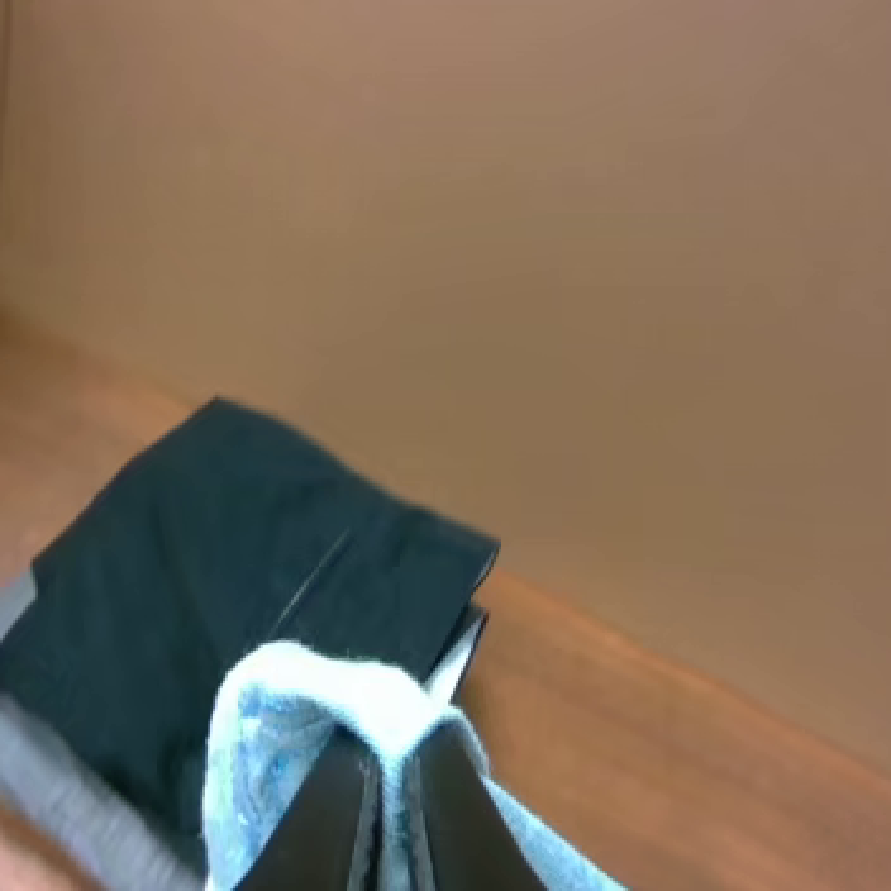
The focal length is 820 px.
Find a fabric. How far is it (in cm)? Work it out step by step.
Position in the image: (239, 548)
Edge pixels: (97, 776), (351, 474)
Size in pixels = √((351 − 97)² + (776 − 474)²) = 395 px
Real size ≈ 24.8 cm
Distance = focal length × real size / size in pixels = 820 × 24.8 / 395 = 51.5 cm
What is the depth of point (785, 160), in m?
0.474
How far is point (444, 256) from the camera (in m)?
0.583
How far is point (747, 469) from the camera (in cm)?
59.6
